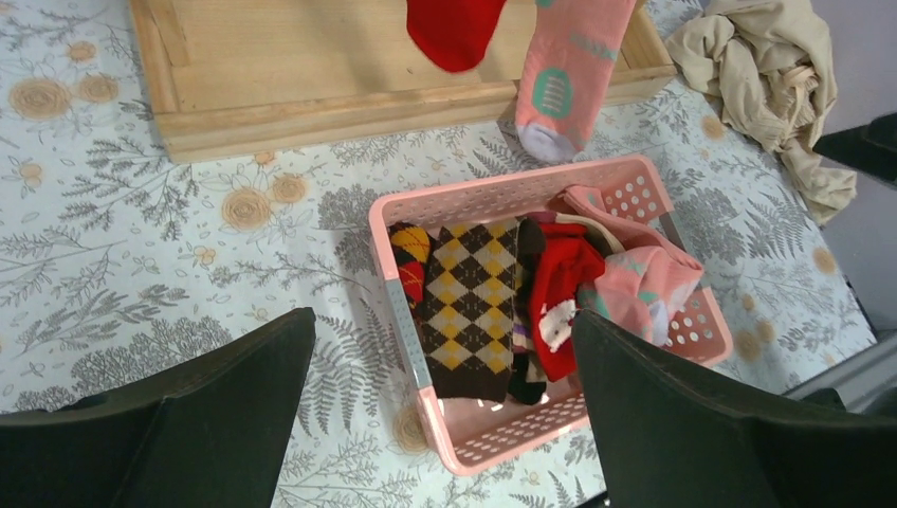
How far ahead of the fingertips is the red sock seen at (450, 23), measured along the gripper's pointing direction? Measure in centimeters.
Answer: Roughly 25.2cm
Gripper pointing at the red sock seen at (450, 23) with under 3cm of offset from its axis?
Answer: Yes
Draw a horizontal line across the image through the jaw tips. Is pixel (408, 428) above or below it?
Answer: Below
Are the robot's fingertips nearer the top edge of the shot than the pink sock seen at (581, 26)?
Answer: No
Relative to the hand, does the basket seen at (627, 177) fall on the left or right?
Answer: Right
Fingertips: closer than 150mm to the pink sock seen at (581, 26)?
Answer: No
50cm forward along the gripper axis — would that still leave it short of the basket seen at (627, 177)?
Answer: No
